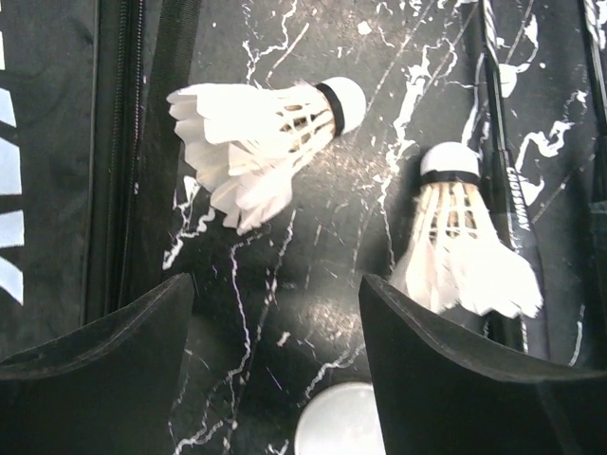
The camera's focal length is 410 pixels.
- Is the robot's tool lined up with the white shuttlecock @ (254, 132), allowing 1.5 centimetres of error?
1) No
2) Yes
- 1)
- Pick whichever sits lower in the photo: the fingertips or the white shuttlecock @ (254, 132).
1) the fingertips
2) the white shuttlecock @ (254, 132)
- 1)
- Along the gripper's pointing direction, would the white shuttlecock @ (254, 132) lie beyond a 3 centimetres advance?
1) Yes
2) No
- 1)
